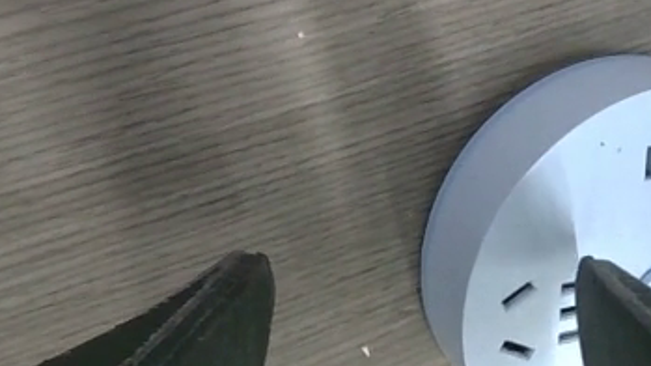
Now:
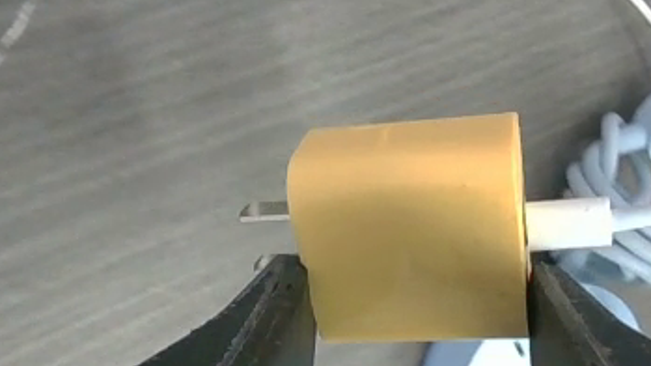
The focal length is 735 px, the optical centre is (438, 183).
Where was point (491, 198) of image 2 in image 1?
moved
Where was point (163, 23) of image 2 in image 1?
out of view
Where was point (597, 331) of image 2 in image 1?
on the gripper
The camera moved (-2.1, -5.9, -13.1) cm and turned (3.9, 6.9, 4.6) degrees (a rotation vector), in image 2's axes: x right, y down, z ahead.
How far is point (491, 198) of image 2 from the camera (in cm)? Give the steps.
In image 1: it moved, so can't triangulate
Depth ≈ 12.9 cm
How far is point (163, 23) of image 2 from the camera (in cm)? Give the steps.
In image 1: out of view, so can't triangulate
Depth ≈ 23.0 cm
